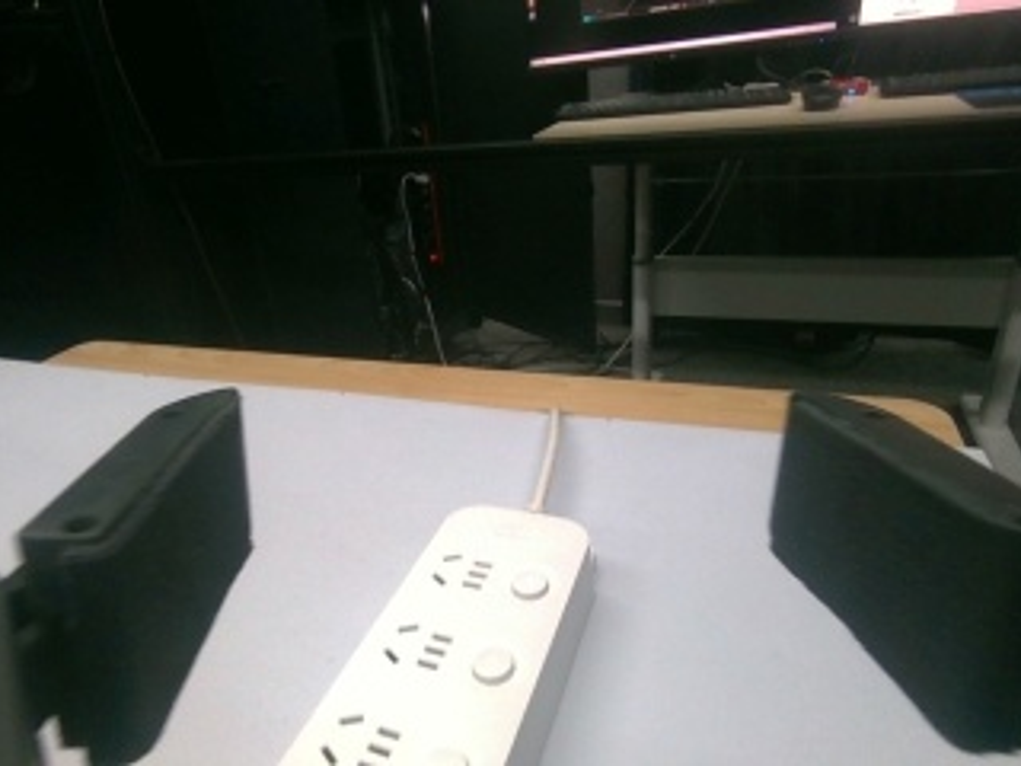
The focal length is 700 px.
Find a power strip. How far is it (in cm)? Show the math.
Position in the image: (451, 684)
Edge pixels: (384, 614), (551, 727)
Apparent size = √((551 − 384)² + (727 − 614)²) = 202 px
True size ≈ 7.4 cm
Depth = focal length × true size / apparent size = 700 × 7.4 / 202 = 25.6 cm
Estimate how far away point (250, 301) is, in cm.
171.2
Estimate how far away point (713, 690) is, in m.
0.26
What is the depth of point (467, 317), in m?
2.46
